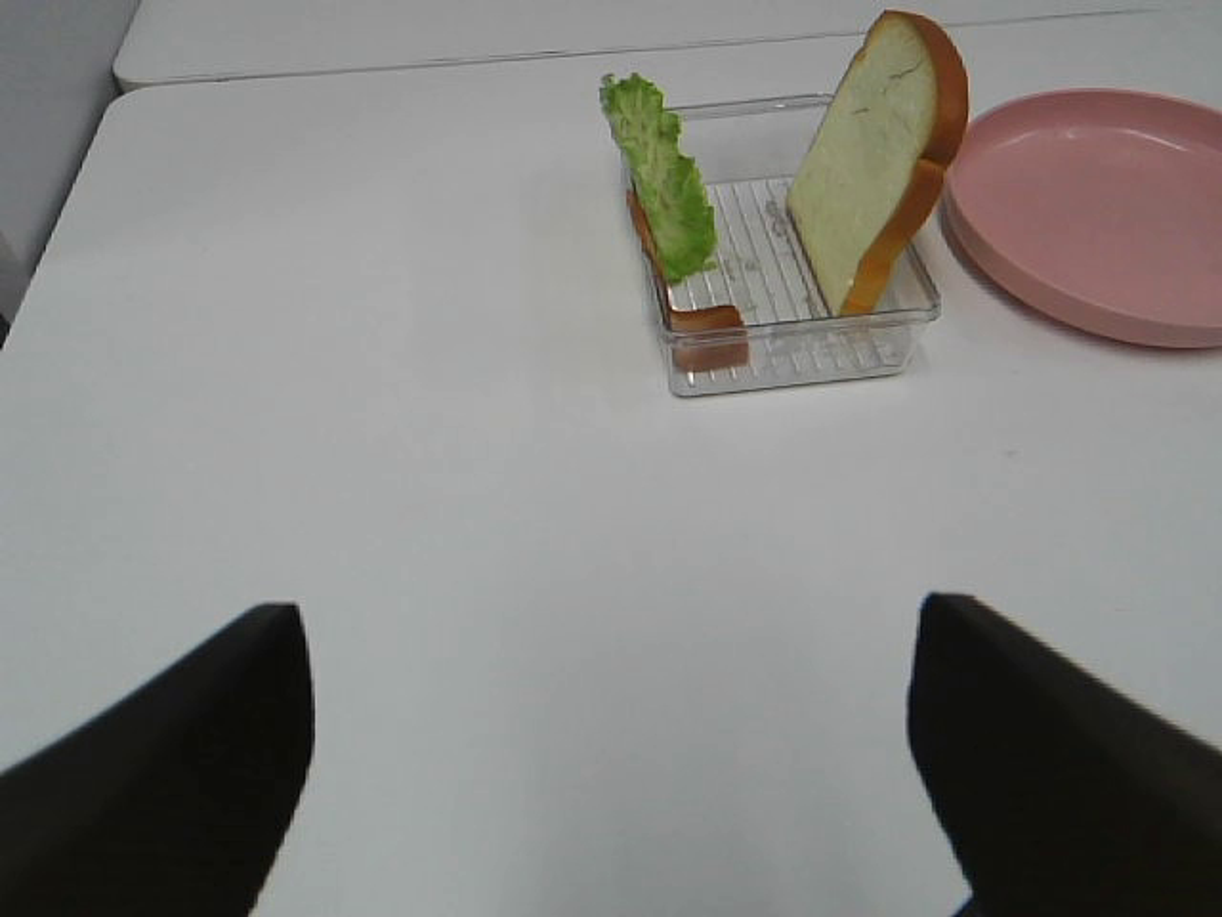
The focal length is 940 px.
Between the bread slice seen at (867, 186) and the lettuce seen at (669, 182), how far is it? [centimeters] 11.0 cm
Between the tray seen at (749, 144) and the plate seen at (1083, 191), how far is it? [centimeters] 20.0 cm
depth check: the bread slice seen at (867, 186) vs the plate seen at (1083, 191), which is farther the plate
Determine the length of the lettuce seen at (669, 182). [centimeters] 10.9 cm
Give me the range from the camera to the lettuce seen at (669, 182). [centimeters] 52.3 cm
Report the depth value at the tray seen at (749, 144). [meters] 0.575 m
